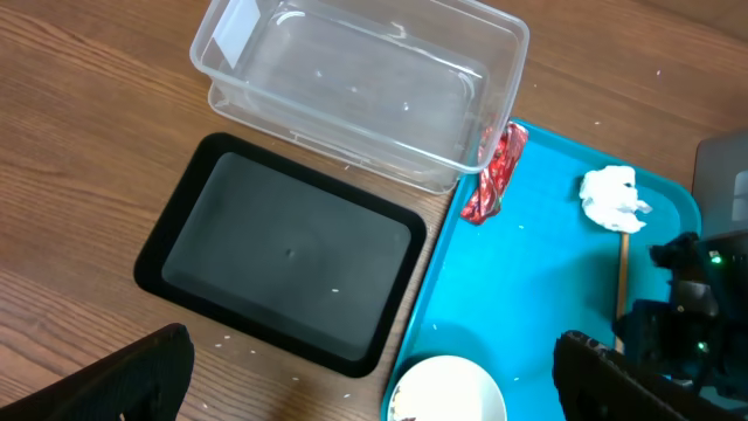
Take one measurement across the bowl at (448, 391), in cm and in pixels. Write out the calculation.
Physical size ≈ 11.0 cm
Edges: (394, 388), (498, 388)
Apparent size = 498 - 394 = 104 px
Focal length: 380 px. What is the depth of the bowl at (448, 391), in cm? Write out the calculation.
Distance = focal length × physical size / apparent size = 380 × 11.0 / 104 = 40.2 cm
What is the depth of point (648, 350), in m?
0.340
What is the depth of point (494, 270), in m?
0.449
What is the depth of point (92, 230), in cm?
41.9
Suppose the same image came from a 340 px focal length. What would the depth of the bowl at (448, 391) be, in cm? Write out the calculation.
Distance = focal length × physical size / apparent size = 340 × 11.0 / 104 = 36.0 cm
